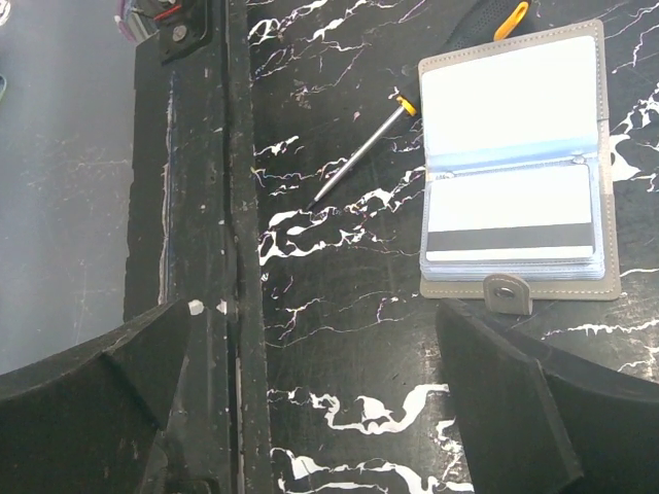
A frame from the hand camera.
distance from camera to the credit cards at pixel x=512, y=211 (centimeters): 25.1
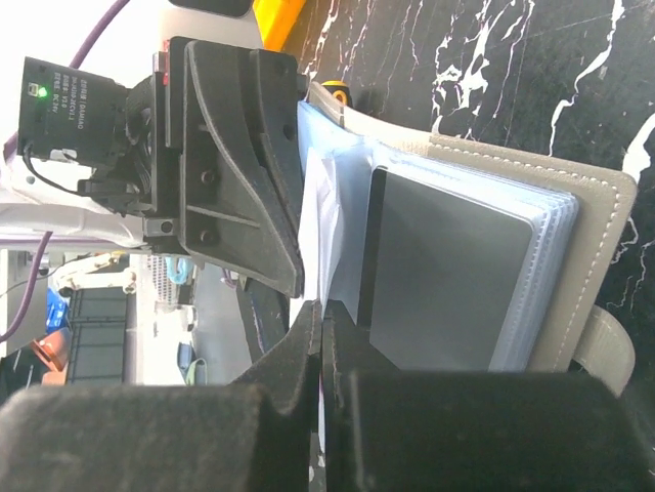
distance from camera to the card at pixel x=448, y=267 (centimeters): 12.4
